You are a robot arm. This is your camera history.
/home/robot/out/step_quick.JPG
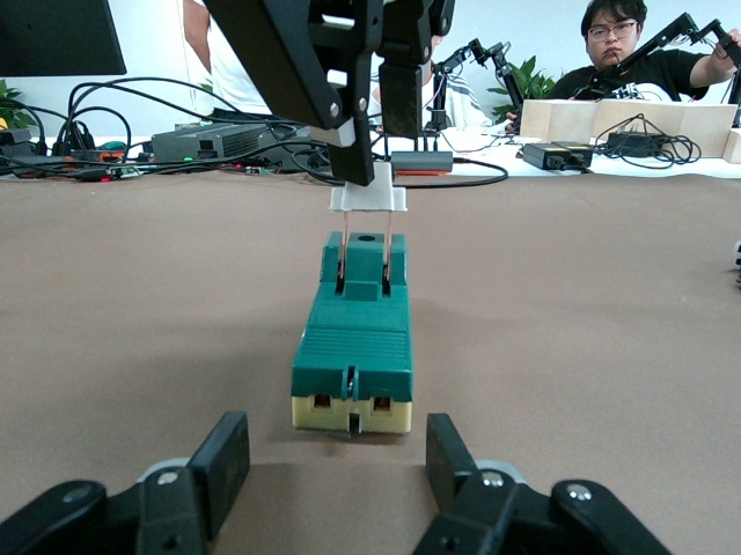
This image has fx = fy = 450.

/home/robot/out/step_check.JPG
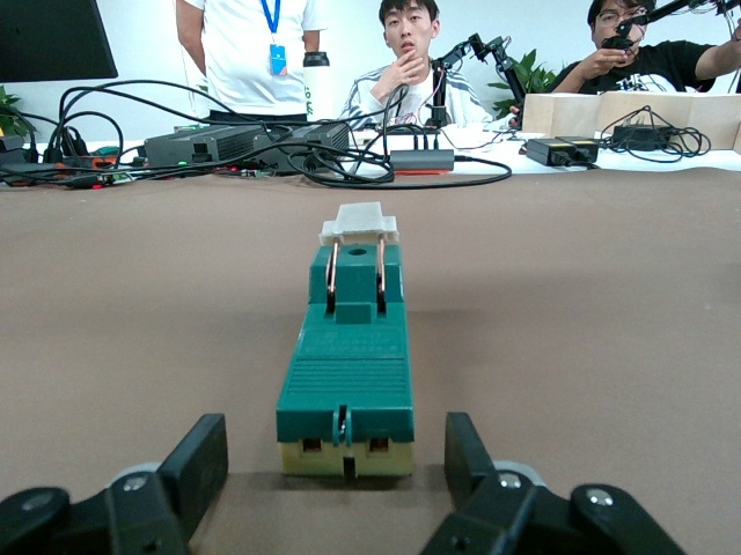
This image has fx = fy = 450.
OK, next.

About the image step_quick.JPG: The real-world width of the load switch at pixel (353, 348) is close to 4.2 centimetres.
